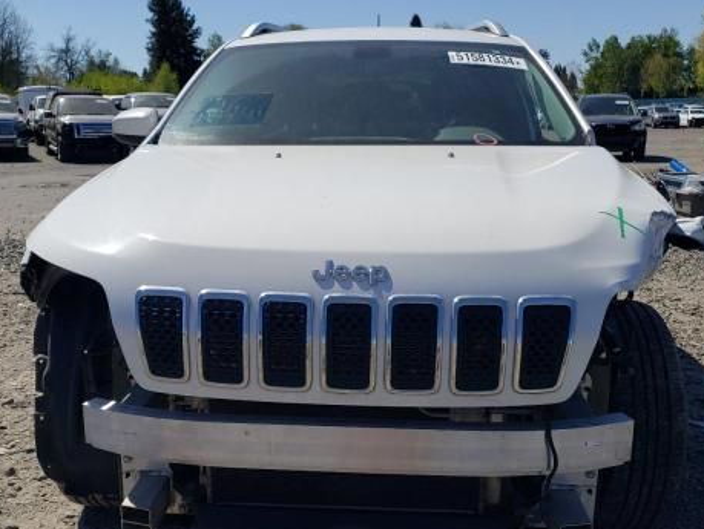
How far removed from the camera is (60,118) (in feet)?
71.2

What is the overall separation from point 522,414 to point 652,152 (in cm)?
2658

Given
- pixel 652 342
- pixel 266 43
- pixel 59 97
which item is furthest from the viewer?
pixel 59 97

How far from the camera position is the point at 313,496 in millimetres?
2431

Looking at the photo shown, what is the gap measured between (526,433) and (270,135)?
1.84 meters

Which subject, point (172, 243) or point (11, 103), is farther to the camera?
point (11, 103)

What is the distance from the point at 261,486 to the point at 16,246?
288 inches

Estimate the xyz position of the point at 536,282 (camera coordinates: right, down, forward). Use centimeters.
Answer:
(47, 5, 216)

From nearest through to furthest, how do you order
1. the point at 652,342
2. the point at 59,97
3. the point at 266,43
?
the point at 652,342 → the point at 266,43 → the point at 59,97

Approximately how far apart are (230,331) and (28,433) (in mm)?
2210

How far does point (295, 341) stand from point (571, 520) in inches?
35.0

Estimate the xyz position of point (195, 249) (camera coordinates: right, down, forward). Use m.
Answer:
(-0.42, -0.04, 2.26)

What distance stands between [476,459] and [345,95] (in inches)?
80.2

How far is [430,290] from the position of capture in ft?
6.97

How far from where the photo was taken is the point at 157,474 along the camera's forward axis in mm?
2355

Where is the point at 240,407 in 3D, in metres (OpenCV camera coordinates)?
(-0.32, 0.40, 2.37)

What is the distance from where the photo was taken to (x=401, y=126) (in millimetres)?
3587

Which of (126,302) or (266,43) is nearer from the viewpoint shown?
(126,302)

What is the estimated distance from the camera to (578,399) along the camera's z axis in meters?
2.32

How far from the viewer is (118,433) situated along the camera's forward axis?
2.25 meters

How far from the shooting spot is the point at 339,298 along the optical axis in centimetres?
211

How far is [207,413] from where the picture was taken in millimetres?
2266

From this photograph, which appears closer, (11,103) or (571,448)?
(571,448)
